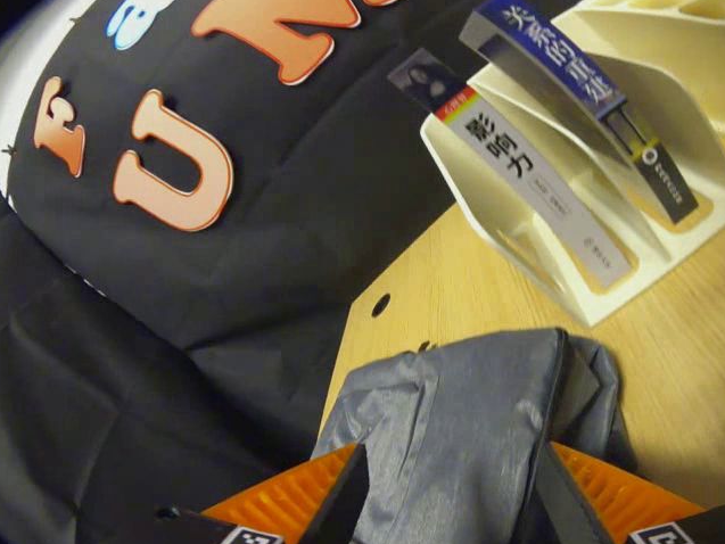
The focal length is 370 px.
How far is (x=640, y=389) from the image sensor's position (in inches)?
6.65

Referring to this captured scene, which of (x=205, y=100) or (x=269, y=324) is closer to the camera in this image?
(x=205, y=100)

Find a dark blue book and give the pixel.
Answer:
(563, 76)

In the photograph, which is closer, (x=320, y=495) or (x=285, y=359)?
(x=320, y=495)

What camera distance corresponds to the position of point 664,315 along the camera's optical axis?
184 millimetres

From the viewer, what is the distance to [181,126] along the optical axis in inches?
25.70

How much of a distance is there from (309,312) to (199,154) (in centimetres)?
52.7

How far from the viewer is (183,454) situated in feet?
2.295

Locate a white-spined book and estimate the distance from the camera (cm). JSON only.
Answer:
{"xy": [537, 186], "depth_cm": 22.8}

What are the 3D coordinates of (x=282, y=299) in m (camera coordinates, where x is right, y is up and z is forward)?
(-0.204, -0.076, 0.908)

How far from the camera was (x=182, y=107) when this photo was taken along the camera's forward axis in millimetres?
627

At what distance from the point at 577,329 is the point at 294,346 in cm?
86.6

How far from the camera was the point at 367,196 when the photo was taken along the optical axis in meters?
0.734

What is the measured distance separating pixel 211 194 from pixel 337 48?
0.426 metres

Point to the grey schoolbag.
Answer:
(458, 499)

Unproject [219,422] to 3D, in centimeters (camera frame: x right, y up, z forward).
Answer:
(-41.8, -44.9, 87.3)

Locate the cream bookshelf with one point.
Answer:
(706, 76)

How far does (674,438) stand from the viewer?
0.126m

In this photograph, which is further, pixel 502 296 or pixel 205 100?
pixel 205 100

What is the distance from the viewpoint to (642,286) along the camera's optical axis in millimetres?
216

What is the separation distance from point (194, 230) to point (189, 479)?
64.7cm
